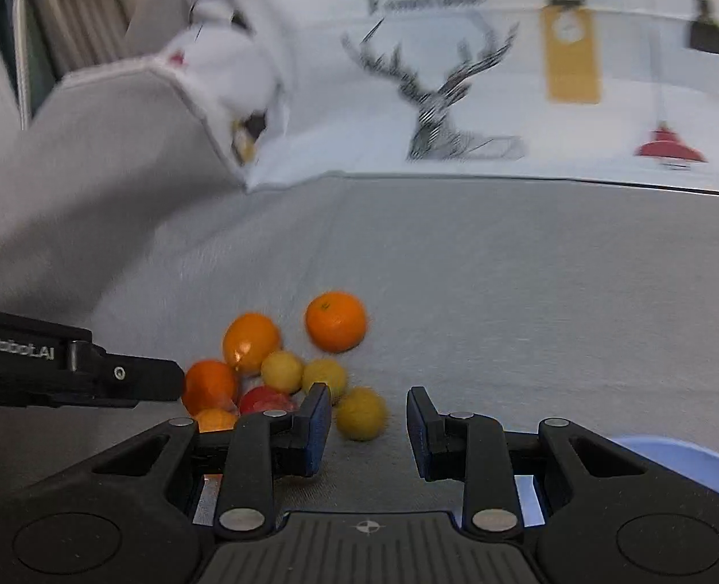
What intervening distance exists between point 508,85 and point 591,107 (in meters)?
0.093

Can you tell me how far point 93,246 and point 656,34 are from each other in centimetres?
57.4

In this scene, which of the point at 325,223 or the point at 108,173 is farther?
the point at 325,223

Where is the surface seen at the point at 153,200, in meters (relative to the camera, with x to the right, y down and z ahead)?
(-0.183, -0.081, 0.346)

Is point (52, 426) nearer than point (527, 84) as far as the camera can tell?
Yes

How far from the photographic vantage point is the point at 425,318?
0.900ft

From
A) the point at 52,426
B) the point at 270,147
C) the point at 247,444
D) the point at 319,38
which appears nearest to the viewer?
the point at 247,444

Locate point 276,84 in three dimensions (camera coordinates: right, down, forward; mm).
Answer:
(-101, -250, 470)

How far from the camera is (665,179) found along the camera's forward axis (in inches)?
12.27

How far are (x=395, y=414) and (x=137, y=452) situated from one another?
0.171m

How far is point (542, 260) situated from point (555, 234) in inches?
1.27

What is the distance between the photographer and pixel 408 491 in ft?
0.647

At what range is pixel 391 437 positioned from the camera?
0.727ft

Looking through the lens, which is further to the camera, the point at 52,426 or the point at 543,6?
the point at 543,6

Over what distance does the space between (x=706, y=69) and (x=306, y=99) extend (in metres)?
0.466

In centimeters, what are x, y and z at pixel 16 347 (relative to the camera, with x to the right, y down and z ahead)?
(-10.5, 1.6, 9.9)

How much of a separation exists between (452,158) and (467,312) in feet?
0.650

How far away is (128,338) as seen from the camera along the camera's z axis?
1.027 ft

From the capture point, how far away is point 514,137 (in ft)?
1.312

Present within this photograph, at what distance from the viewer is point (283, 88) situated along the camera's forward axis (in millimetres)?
471

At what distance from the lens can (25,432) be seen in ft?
0.820

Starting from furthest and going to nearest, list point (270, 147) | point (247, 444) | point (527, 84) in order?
point (270, 147), point (527, 84), point (247, 444)

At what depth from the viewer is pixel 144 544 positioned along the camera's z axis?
0.047m
